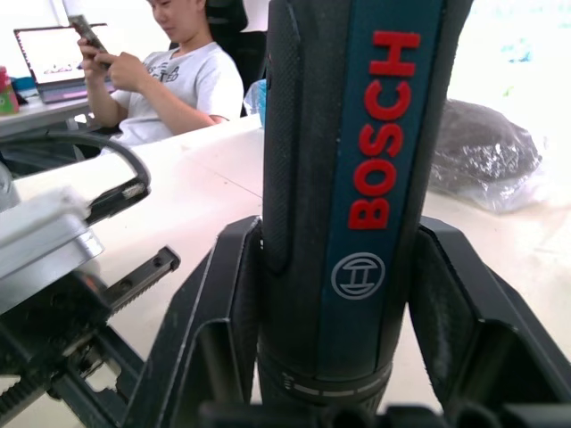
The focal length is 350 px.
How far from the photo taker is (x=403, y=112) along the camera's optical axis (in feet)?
0.197

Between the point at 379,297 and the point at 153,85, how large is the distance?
2.961 feet

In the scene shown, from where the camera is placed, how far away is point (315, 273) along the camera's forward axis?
0.070m

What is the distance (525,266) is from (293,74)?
0.315 m

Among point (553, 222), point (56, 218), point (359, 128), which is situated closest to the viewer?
point (359, 128)

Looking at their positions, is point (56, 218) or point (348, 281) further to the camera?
point (56, 218)

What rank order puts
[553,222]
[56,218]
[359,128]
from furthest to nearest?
1. [553,222]
2. [56,218]
3. [359,128]

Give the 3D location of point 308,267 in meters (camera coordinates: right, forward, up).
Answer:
(0.004, 0.070, -0.011)

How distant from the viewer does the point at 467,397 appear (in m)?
0.063

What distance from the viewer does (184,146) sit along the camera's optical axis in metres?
0.627

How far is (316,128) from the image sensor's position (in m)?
0.061

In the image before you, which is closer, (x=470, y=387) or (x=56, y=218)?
(x=470, y=387)

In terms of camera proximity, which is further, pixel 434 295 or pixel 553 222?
pixel 553 222

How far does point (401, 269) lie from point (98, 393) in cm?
13.0

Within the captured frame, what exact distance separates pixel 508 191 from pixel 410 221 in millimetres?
350

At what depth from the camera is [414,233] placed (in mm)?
71

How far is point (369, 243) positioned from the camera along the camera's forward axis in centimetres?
6.8

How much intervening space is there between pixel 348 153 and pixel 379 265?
0.079 feet

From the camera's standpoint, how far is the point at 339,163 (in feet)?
0.202

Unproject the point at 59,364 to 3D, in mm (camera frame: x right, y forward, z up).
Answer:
(-89, 136, -60)

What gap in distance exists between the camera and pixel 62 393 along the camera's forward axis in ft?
0.447

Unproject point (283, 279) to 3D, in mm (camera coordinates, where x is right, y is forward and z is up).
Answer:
(-1, 74, -14)

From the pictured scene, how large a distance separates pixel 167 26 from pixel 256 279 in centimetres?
103.4
